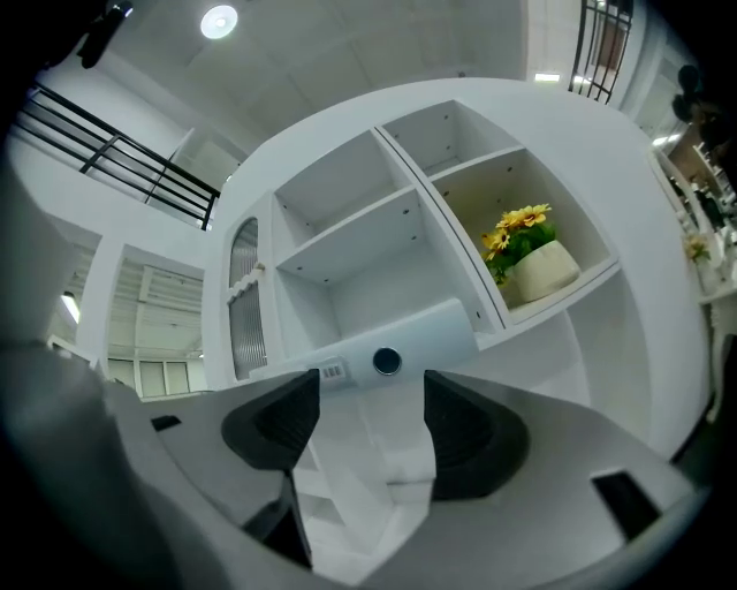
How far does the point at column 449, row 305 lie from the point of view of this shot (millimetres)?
159mm
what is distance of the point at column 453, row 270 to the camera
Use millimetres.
358mm
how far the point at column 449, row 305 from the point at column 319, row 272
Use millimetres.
445mm
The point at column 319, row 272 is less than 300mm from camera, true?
nope
